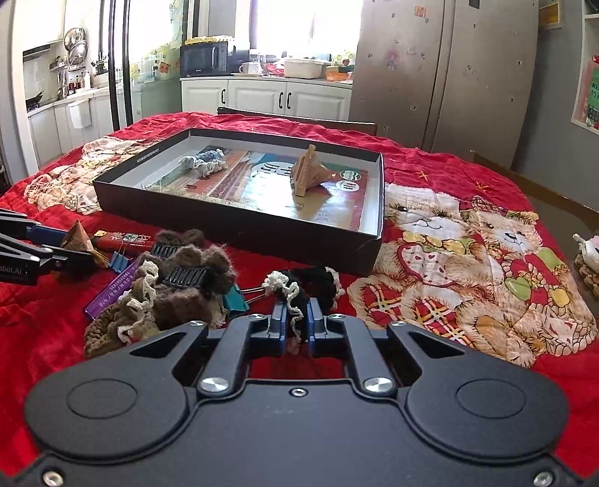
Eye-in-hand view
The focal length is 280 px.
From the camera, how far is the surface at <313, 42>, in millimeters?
Roughly 1817 mm.
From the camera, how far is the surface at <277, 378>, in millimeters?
Roughly 151 mm.
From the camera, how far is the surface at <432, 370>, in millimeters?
Roughly 57 mm.
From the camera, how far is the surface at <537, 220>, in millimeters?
Roughly 312 mm.
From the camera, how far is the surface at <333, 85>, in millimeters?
Roughly 1553 mm.
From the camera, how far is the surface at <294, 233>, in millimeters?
Roughly 221 mm.
